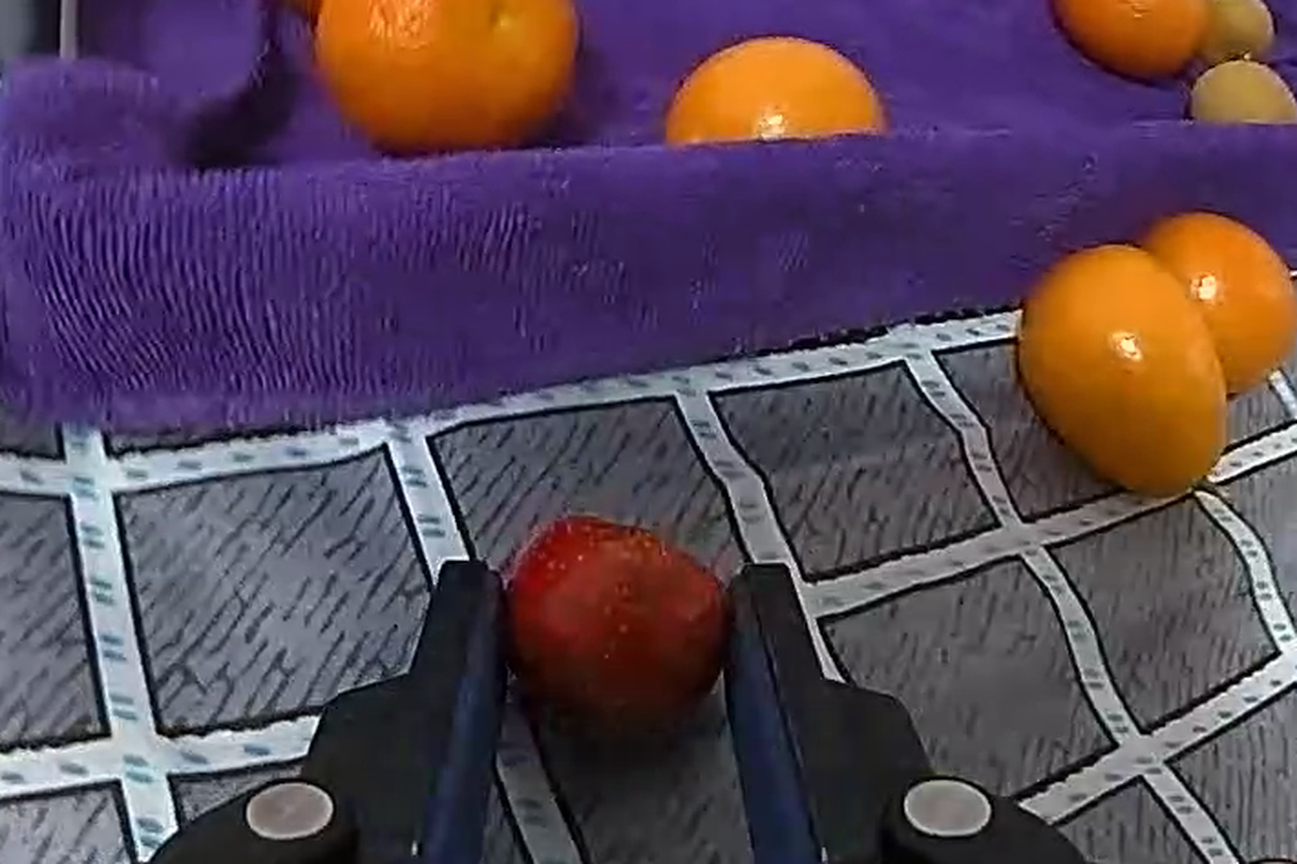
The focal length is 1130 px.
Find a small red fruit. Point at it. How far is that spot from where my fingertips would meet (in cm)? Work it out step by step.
Where the fingertips would meet: pixel (611, 606), depth ≈ 13.1 cm
Small red fruit: pixel (618, 638), depth ≈ 11.0 cm
Forward = object depth - fingertip depth = 11.0 - 13.1 = -2.1 cm
Right of the fingertips ≈ 0.1 cm
Down from the fingertips ≈ -0.2 cm
Total distance = √(forward² + right² + down²) = √((-2.1)² + 0.1² + (-0.2)²) = 2.1 cm
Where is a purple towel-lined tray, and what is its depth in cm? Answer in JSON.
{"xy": [450, 269], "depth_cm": 13.4}
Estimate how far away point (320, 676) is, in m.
0.120
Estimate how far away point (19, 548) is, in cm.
11.9
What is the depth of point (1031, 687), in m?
0.140
